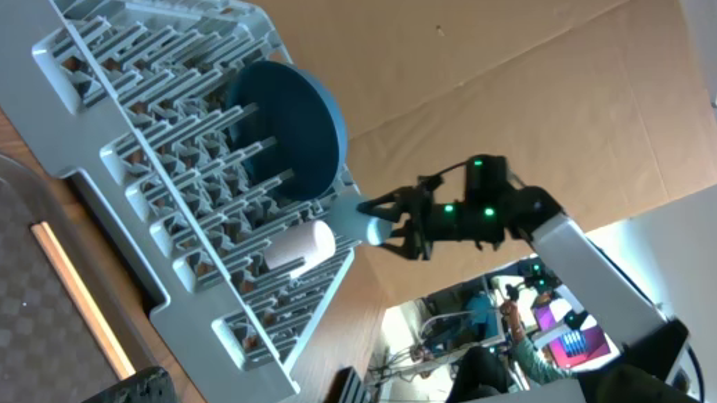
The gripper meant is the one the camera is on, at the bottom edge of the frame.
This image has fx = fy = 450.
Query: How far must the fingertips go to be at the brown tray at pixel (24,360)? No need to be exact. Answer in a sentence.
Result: The straight-line distance between the gripper tips and the brown tray at pixel (24,360) is 0.37 meters.
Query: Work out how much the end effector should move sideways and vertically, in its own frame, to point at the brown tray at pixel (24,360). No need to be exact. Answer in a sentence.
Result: To line the gripper up with the brown tray at pixel (24,360) in its own frame, it should move 0.27 meters to the left and 0.16 meters down.
